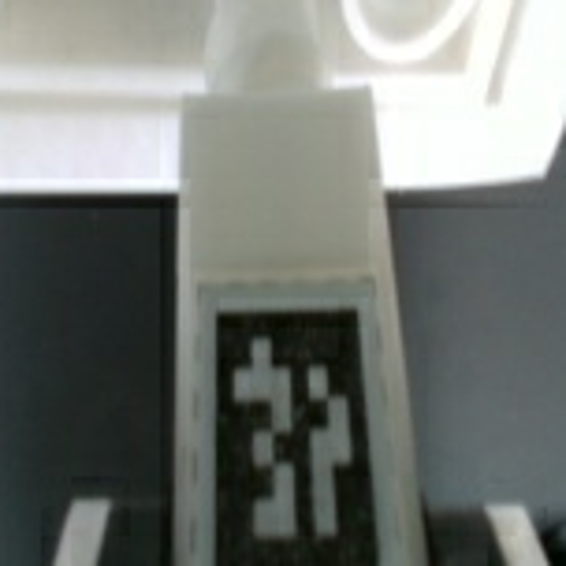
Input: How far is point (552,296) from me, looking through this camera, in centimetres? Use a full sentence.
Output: From the viewpoint of this photo, point (552,296) is 26.5 cm away.
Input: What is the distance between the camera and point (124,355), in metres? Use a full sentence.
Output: From where the picture was taken, point (124,355) is about 0.282 m away.
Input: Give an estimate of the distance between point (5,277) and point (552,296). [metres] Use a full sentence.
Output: The distance of point (5,277) from point (552,296) is about 0.238 m.
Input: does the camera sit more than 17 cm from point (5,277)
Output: yes
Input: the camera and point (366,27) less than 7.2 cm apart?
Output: no
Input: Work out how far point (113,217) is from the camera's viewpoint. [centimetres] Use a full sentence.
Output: The camera is separated from point (113,217) by 23.0 cm.
